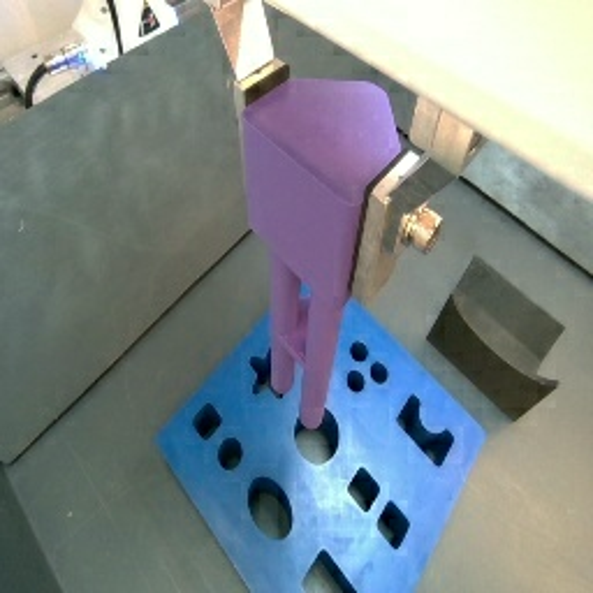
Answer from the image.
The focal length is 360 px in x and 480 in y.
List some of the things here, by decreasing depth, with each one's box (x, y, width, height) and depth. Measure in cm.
- black curved block: [429, 257, 134, 162]; 45.1 cm
- blue board with holes: [158, 301, 326, 292]; 35.5 cm

